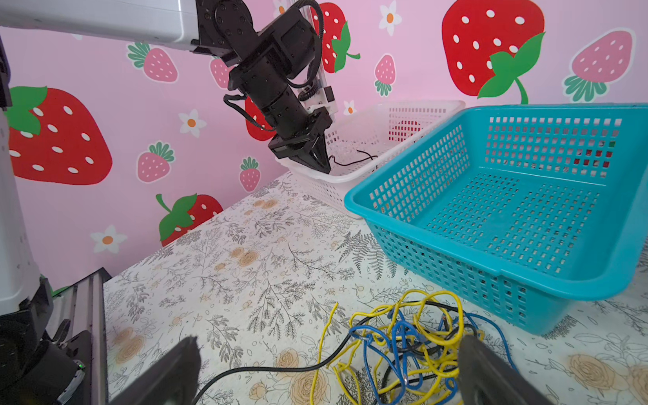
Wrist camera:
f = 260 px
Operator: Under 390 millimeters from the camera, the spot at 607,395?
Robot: Yes.
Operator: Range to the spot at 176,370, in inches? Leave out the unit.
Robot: 3
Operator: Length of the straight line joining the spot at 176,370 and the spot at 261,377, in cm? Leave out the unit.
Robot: 25
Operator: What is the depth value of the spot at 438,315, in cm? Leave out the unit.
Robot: 29
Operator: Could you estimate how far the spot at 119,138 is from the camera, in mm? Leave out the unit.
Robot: 578
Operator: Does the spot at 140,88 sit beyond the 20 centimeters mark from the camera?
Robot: Yes.
